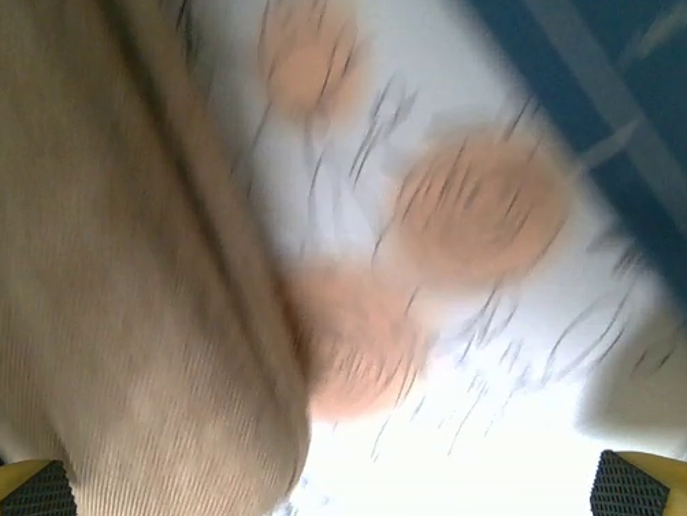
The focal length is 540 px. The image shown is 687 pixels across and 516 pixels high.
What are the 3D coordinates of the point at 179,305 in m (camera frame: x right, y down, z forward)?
(-0.024, 0.007, 0.078)

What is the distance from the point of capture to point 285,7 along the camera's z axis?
3.42 inches

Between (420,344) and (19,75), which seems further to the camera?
(420,344)

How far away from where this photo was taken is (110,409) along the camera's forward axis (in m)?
0.083

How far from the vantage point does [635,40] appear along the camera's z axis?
7.6cm

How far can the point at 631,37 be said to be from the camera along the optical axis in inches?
3.01

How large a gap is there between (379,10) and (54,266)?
62 millimetres

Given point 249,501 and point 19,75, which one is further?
point 249,501

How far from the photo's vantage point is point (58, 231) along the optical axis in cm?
7.2

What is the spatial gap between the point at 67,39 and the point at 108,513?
3.21 inches

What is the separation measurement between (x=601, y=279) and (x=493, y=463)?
0.046 meters

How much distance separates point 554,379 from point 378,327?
0.112 ft

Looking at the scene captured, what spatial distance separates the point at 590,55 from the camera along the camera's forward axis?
7.9cm

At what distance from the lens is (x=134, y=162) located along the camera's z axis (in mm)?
74

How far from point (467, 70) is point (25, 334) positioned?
0.260 feet

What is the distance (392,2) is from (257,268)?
0.156 feet

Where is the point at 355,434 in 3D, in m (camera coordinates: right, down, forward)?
(0.003, 0.039, 0.118)

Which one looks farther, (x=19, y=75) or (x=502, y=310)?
(x=502, y=310)

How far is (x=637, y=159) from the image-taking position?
82mm

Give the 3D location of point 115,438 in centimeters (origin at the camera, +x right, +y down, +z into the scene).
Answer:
(-3.8, 3.0, 8.6)

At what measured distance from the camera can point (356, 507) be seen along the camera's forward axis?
0.416 ft
